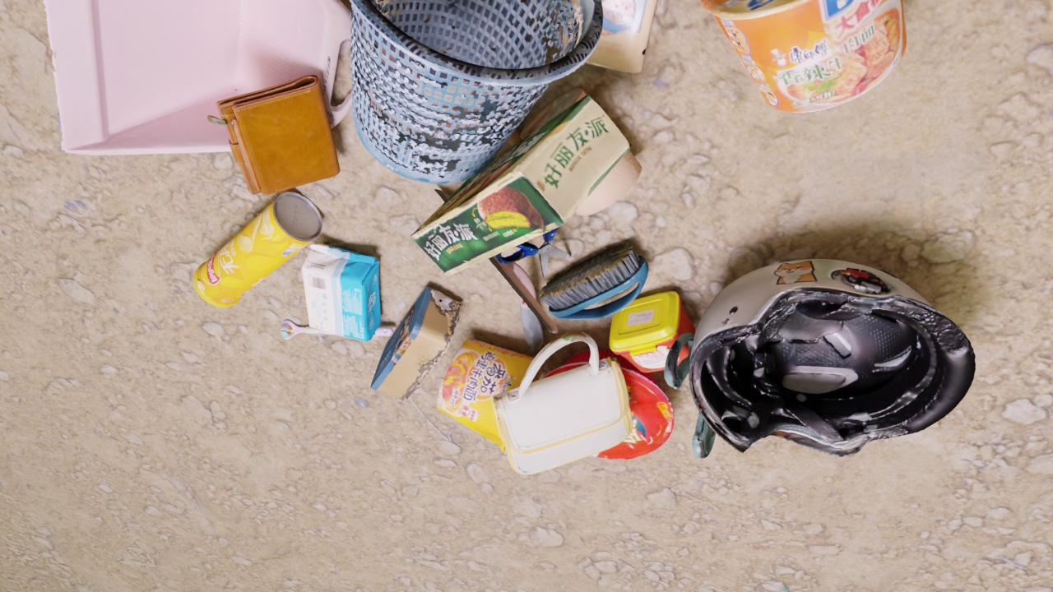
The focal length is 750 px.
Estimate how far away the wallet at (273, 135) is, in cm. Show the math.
Edge pixels: (207, 117), (322, 84)
True size across the line of sight ≈ 12.8 cm
Size in pixels = √((322 - 207)² + (117 - 84)²) = 120 px
Depth = focal length × true size / size in pixels = 750 × 12.8 / 120 = 80.0 cm
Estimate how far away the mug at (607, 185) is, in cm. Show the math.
Edge pixels: (544, 106), (623, 198)
True size across the line of sight ≈ 12.8 cm
Size in pixels = √((623 - 544)² + (198 - 106)²) = 121 px
Depth = focal length × true size / size in pixels = 750 × 12.8 / 121 = 79.3 cm
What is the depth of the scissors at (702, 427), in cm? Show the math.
Edge pixels: (676, 339), (702, 458)
True size across the line of sight ≈ 14.4 cm
Size in pixels = √((702 - 676)² + (458 - 339)²) = 122 px
Depth = focal length × true size / size in pixels = 750 × 14.4 / 122 = 88.5 cm
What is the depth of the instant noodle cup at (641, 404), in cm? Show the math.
Edge pixels: (582, 351), (649, 453)
True size across the line of sight ≈ 16.6 cm
Size in pixels = √((649 - 582)² + (453 - 351)²) = 122 px
Depth = focal length × true size / size in pixels = 750 × 16.6 / 122 = 102.0 cm
